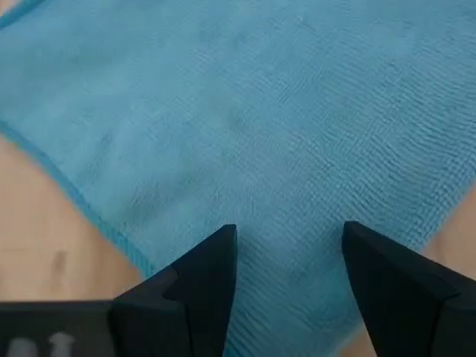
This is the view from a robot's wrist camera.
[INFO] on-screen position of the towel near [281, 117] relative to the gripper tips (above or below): above
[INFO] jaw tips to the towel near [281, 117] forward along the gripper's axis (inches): 1.3
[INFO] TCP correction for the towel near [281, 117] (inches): left 0.0 / up 1.4
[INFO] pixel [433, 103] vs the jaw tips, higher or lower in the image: higher
